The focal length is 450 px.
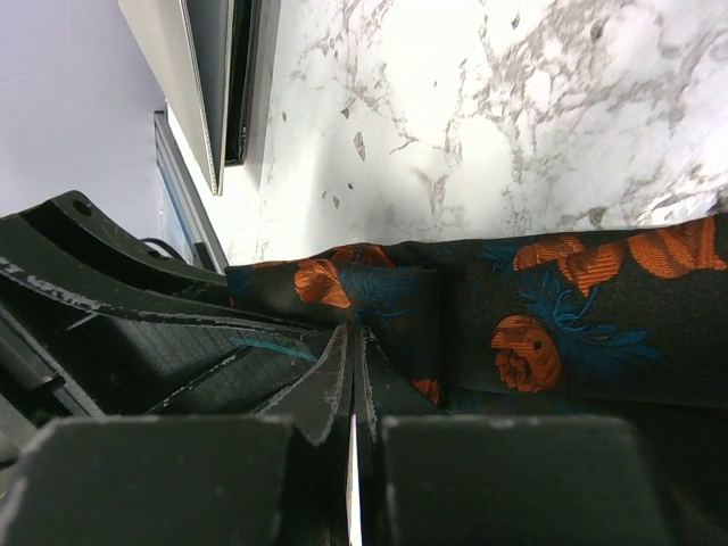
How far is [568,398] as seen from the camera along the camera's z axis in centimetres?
10.4

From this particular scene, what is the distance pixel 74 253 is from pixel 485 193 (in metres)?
0.14

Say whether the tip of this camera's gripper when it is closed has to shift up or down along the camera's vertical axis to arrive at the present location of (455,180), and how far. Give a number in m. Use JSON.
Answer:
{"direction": "up", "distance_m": 0.049}

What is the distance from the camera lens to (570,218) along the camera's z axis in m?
0.11

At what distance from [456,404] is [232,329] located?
7.8 cm

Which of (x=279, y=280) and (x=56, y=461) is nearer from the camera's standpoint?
(x=56, y=461)

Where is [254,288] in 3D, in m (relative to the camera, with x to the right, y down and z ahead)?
(-0.038, 0.005, 0.158)

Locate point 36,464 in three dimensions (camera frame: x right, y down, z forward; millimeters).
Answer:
(-24, 14, 32)

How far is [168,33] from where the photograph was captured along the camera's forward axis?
0.795 ft

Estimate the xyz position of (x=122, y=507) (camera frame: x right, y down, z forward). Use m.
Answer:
(-0.017, 0.016, 0.030)

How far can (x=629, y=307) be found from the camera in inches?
3.46

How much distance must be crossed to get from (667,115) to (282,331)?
121 mm

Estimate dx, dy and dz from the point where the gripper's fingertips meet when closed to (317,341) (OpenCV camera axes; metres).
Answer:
(-0.013, 0.002, 0.002)

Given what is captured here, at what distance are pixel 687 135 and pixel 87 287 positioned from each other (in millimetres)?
160

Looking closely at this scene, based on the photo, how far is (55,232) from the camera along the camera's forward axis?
158 mm

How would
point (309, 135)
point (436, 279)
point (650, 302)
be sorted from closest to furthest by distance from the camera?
point (650, 302) < point (436, 279) < point (309, 135)

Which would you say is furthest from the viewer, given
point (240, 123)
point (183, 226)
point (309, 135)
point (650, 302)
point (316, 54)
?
point (183, 226)

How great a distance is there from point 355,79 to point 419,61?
0.04 m

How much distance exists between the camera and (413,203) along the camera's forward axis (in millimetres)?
155

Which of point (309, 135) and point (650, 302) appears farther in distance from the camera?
point (309, 135)

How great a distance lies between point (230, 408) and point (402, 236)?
8.9 centimetres

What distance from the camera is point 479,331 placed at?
12.1 cm

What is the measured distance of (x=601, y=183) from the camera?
0.10 m

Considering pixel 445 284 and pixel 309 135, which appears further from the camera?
pixel 309 135

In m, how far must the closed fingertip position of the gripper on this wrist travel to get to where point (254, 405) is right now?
0.05

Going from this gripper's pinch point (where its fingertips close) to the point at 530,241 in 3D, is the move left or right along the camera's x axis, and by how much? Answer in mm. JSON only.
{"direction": "right", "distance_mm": 45}

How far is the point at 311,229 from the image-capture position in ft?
0.76
